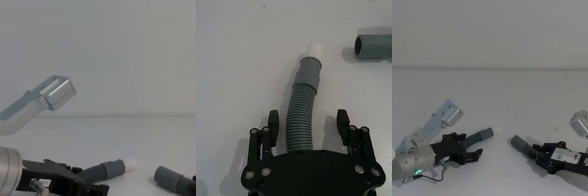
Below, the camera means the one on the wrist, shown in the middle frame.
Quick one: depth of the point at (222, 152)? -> 175 millimetres
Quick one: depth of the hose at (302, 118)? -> 152 millimetres
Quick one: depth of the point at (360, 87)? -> 209 millimetres
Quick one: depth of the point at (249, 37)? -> 260 millimetres
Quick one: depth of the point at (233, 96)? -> 209 millimetres
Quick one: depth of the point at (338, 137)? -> 176 millimetres
